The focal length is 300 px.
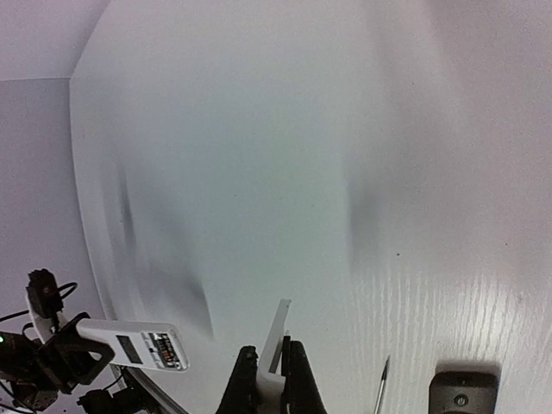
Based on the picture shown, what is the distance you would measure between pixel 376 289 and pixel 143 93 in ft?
0.989

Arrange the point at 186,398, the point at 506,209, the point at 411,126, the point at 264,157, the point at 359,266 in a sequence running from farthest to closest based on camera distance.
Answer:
the point at 186,398 > the point at 264,157 > the point at 359,266 > the point at 411,126 > the point at 506,209

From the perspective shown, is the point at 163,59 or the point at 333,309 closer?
the point at 333,309

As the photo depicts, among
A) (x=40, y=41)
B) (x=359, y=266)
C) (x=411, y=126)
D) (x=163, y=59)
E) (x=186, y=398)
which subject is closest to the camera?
(x=411, y=126)

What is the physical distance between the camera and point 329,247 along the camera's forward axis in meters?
0.167

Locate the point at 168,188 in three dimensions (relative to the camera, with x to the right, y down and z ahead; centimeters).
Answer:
(-10.1, -1.9, 28.4)

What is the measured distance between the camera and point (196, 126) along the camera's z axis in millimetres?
235

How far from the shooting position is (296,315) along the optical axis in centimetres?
19.4

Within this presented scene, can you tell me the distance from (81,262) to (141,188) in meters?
0.494

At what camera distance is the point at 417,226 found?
0.424ft

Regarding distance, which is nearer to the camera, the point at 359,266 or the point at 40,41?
the point at 359,266

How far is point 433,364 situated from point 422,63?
15.4 cm

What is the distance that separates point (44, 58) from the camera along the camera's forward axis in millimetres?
502

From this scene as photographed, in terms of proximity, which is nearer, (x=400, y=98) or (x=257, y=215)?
(x=400, y=98)

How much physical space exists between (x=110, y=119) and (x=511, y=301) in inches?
18.99

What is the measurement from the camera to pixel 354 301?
0.160 m

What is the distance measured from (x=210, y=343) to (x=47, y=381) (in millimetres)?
279

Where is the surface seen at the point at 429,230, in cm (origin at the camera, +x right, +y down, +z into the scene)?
(7.5, 1.1, 12.6)

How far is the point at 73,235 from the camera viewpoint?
64.8 cm

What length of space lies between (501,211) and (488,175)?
0.055ft

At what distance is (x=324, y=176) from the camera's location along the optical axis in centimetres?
16.0

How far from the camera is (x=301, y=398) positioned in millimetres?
63

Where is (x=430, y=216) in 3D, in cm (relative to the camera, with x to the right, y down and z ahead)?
(7.5, 0.4, 12.4)
